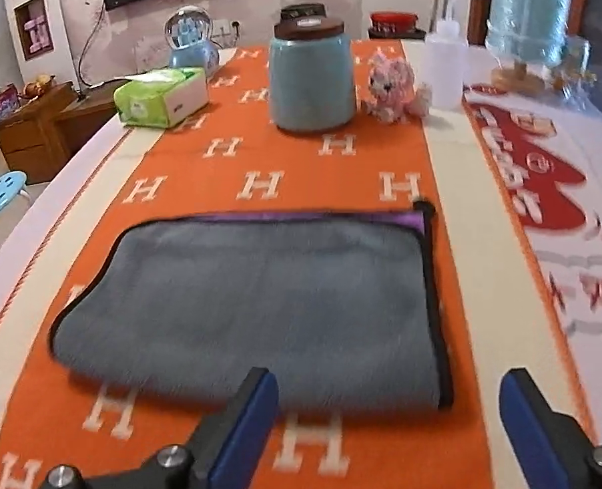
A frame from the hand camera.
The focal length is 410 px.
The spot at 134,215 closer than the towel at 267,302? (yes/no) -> No.
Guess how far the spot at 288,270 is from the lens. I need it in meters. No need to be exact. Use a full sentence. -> Looking through the camera, the spot at 288,270 is about 0.32 m away.
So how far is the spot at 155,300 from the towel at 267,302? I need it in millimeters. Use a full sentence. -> The vector from the spot at 155,300 to the towel at 267,302 has a length of 94 mm.
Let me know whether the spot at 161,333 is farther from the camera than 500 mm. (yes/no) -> No.
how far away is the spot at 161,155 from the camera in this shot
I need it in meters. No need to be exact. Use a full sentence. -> The camera is separated from the spot at 161,155 by 0.53 m.
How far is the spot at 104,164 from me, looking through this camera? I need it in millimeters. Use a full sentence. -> In this image, the depth of the spot at 104,164 is roughly 541 mm.
